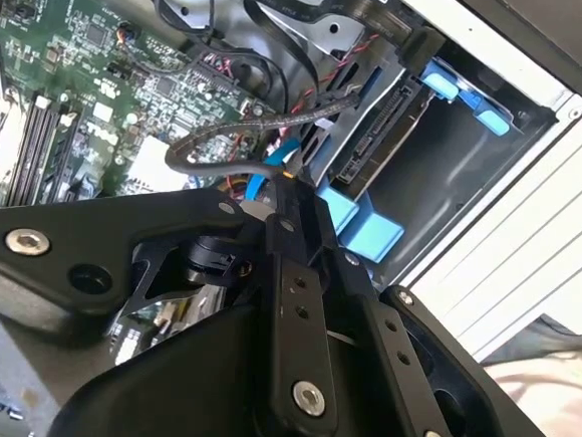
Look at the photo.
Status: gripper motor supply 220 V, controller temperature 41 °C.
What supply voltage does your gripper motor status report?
The gripper motor supply is reported as 220 V.

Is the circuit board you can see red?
No, the circuit board is green.

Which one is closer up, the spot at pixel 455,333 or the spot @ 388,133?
The spot @ 388,133.

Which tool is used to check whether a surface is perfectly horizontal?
A spirit level.

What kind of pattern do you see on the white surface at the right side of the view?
It has straight, parallel lines running diagonally across it.

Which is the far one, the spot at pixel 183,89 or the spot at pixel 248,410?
The spot at pixel 183,89.

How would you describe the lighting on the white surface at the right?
Very bright, nearly washed out.

